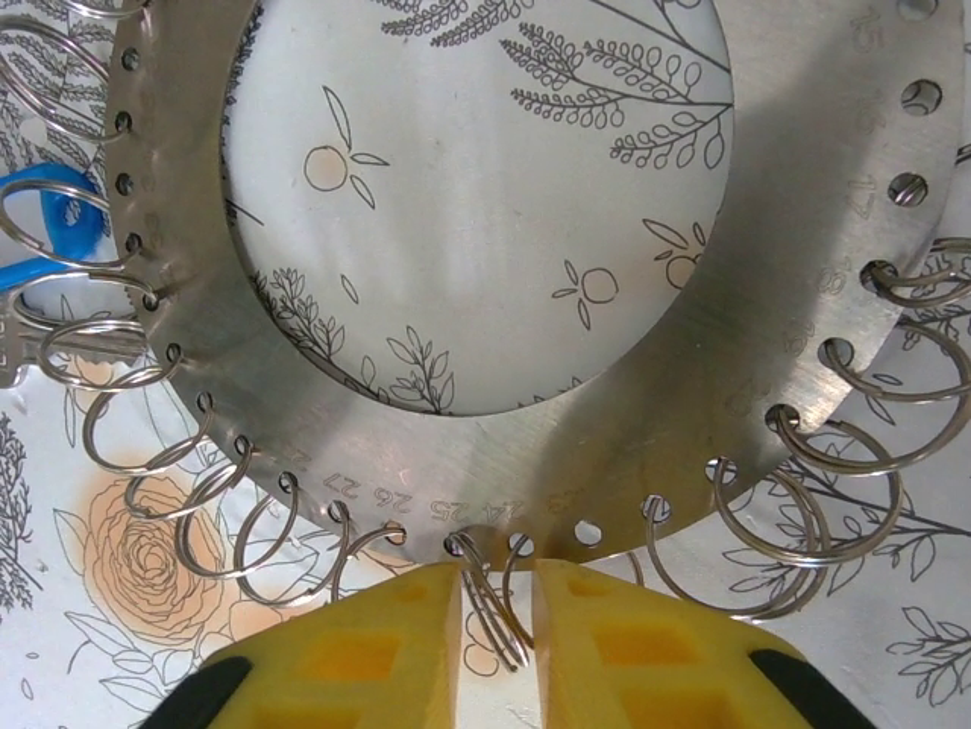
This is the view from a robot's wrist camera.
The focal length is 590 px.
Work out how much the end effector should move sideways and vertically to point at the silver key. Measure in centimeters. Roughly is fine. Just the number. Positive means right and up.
-10, 2
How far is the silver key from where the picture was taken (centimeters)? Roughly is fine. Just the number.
13
